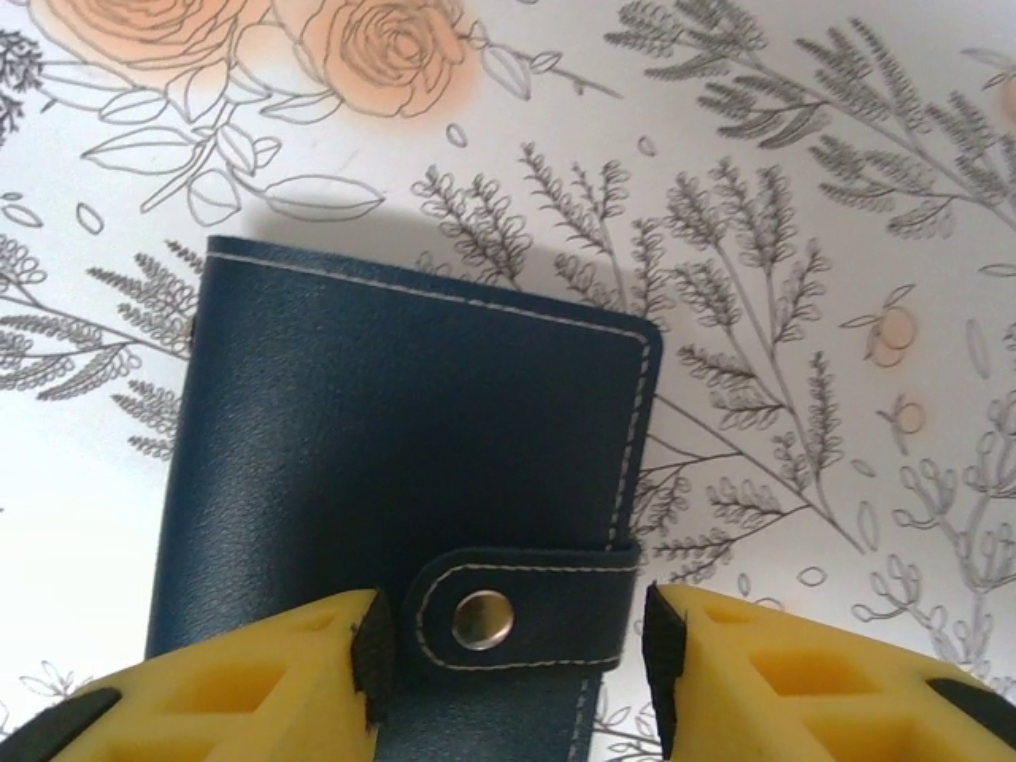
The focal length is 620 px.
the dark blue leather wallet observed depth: 101 millimetres
